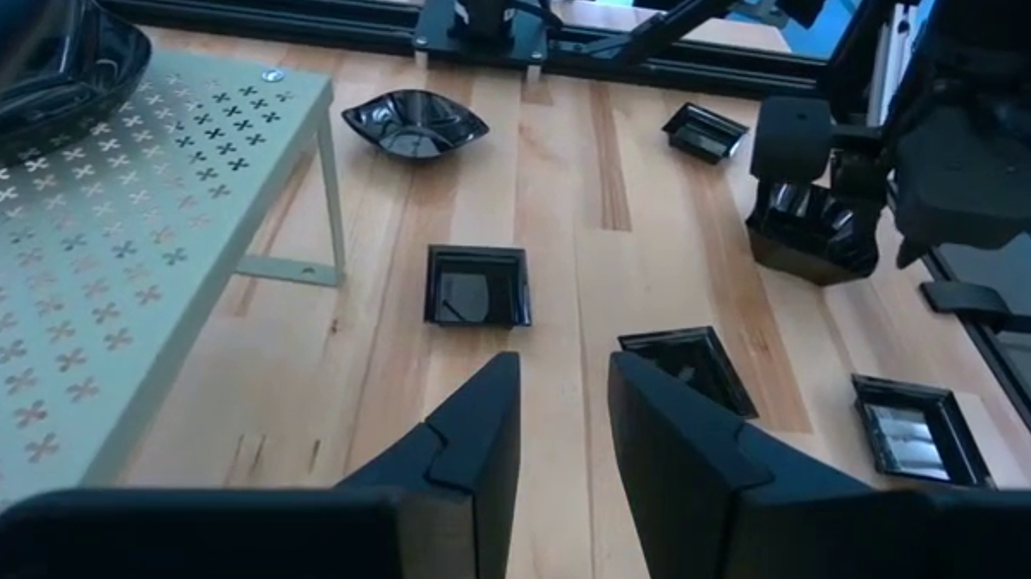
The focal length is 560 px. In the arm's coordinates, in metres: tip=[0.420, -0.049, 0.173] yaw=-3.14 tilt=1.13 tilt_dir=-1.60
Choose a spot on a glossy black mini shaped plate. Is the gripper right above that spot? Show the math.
Glossy black mini shaped plate: pixel (413, 122)
Going straight down, the gripper lands: below the image
Error right in the image ~ -0.082 m
Error up in the image ~ 0.327 m
Image right, in the arm's axes = (cos(yaw), sin(yaw)) = (cos(-3.14), sin(-3.14)) = (-1.000, -0.002)
Image up, in the arm's axes = (-sin(yaw), cos(yaw)) = (0.002, -1.000)
Move = error right * image right + error up * image up = -0.082 * (-1.000, -0.002) + 0.327 * (0.002, -1.000) = (0.083, -0.327) m
Target = tip + move = (0.420, -0.049) + (0.083, -0.327) = (0.503, -0.376) m
Length of the move = sqrt(0.083**2 + (-0.327)**2) = 0.337 m
Lined up (within 0.02 m)? 0.337 >= 0.02, so no
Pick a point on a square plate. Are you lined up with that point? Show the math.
Square plate: pixel (913, 418)
Going straight down, the gripper lands: below the image
Error right in the image ~ 0.234 m
Error up in the image ~ 0.109 m
Image right, in the arm's axes = (cos(yaw), sin(yaw)) = (cos(-3.14), sin(-3.14)) = (-1.000, -0.002)
Image up, in the arm's axes = (-sin(yaw), cos(yaw)) = (0.002, -1.000)
Move = error right * image right + error up * image up = 0.234 * (-1.000, -0.002) + 0.109 * (0.002, -1.000) = (-0.234, -0.109) m
Target = tip + move = (0.420, -0.049) + (-0.234, -0.109) = (0.186, -0.158) m
Length of the move = sqrt((-0.234)**2 + (-0.109)**2) = 0.258 m
Lined up (within 0.02 m)? 0.258 >= 0.02, so no
